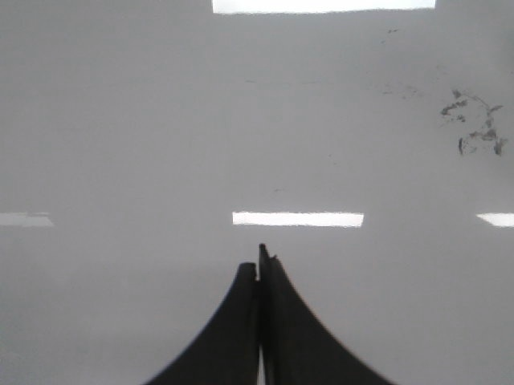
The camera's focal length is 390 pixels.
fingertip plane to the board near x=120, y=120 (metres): 0.253
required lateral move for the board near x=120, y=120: left
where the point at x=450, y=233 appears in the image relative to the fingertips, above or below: above
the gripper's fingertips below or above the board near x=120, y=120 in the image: below
